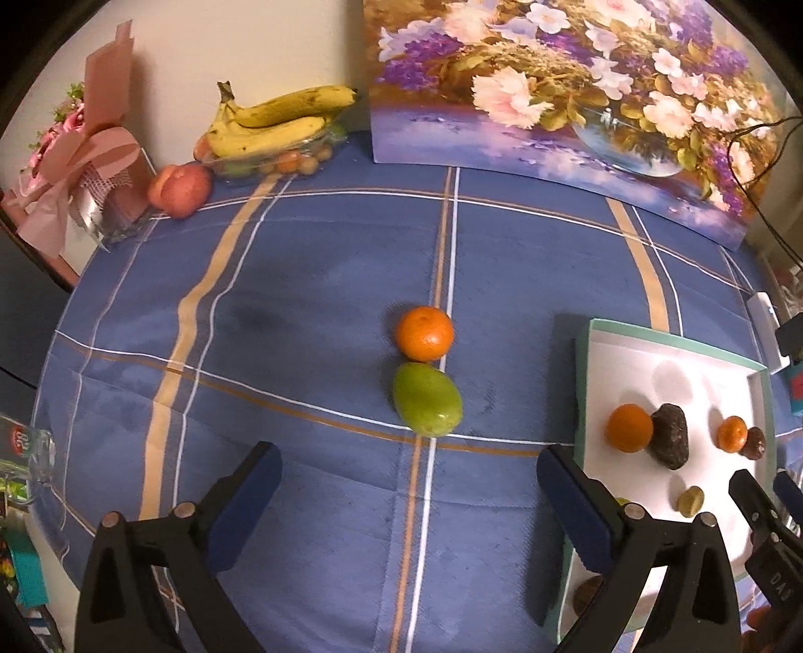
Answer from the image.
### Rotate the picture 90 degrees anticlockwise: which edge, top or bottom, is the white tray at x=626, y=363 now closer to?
top

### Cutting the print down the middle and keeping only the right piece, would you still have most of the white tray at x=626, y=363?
yes

